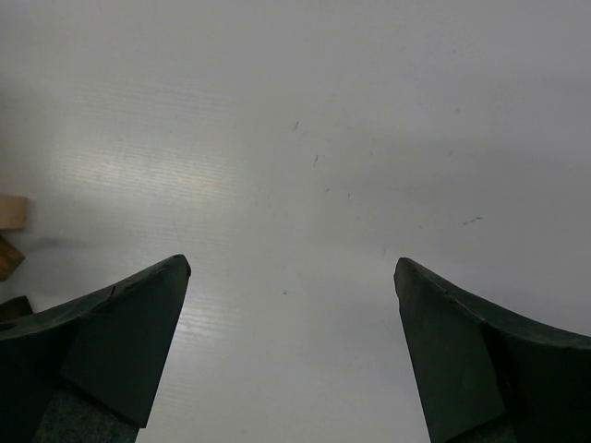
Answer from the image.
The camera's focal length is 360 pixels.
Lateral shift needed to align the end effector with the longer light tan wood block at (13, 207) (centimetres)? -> 25.5 to the left
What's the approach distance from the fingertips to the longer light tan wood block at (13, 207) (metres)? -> 0.131
